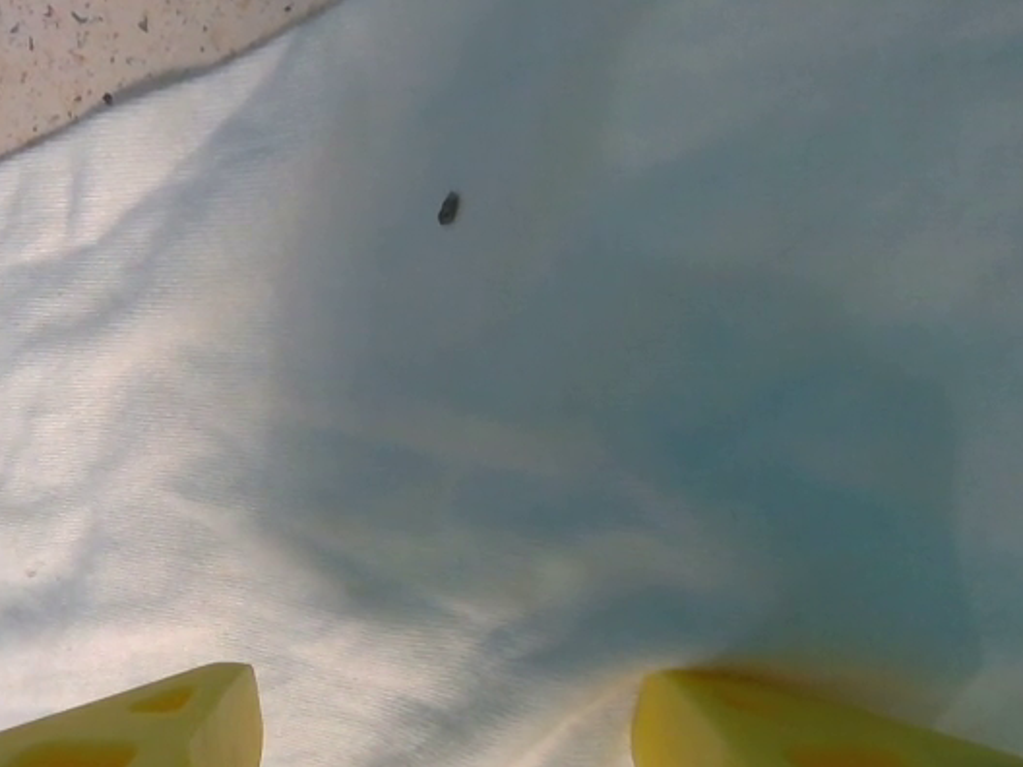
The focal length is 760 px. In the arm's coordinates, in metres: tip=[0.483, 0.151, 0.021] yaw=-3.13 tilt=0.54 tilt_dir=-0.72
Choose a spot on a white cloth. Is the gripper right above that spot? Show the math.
White cloth: at (496, 430)
Spot straight below the gripper: (480, 669)
Error right in the image ≈ 0.002 m
Error up in the image ≈ 0.032 m
Image right, in the arm's axes = (cos(yaw), sin(yaw)) = (cos(-3.13), sin(-3.13)) = (-1.000, -0.012)
Image up, in the arm's axes = (-sin(yaw), cos(yaw)) = (0.012, -1.000)
Move = error right × image right + error up × image up = 0.002 × (-1.000, -0.012) + 0.032 × (0.012, -1.000) = (-0.002, -0.032) m
New position = tip + move = (0.483, 0.151) + (-0.002, -0.032) = (0.481, 0.119) m
Length of the move = √((-0.002)² + (-0.032)²) = 0.032 m
Lined up (within 0.02 m)? 0.032 ≥ 0.02, so no
